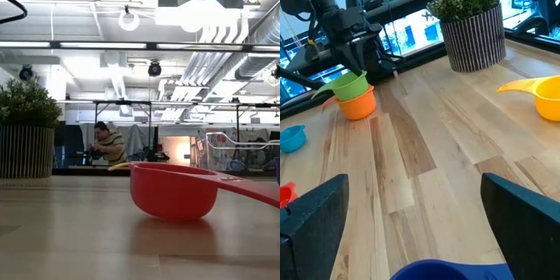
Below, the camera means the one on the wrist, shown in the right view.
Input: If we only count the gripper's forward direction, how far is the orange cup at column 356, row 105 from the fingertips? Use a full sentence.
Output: The remaining forward travel before the fingers are even with the orange cup at column 356, row 105 is 43.4 cm.
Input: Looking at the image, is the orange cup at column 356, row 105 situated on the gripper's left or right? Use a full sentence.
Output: With respect to the fingers, the orange cup at column 356, row 105 is located on the left.
